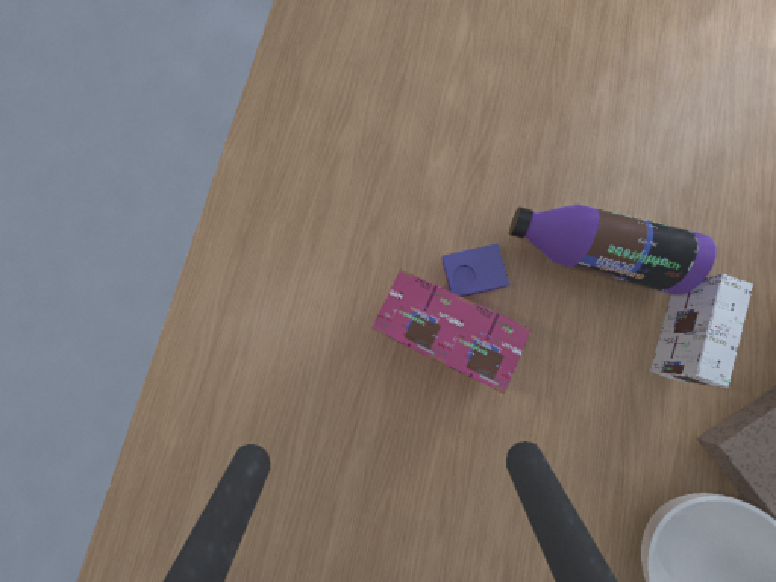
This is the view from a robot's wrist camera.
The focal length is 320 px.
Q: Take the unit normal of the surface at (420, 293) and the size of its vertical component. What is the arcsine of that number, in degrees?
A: 90°
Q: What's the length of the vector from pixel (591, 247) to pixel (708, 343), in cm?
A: 12.1cm
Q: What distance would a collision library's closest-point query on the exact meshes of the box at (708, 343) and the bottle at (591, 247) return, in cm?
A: 1.0cm
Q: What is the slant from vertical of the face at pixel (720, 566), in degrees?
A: 89°
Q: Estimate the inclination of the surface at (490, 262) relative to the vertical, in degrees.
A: 90°
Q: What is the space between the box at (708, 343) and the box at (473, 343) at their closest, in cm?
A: 14.4cm
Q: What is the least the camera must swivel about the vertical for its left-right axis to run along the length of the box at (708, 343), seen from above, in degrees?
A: 68°
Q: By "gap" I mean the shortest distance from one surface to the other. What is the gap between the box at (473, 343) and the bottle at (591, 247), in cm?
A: 8.3cm
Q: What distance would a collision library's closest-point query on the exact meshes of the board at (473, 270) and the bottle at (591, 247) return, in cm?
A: 1.5cm
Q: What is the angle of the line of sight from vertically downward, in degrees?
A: 11°
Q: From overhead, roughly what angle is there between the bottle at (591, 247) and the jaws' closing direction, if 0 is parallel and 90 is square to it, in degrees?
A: 18°
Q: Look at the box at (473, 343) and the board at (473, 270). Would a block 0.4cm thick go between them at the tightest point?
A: yes
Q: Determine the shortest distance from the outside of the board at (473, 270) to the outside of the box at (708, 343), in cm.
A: 15.8cm
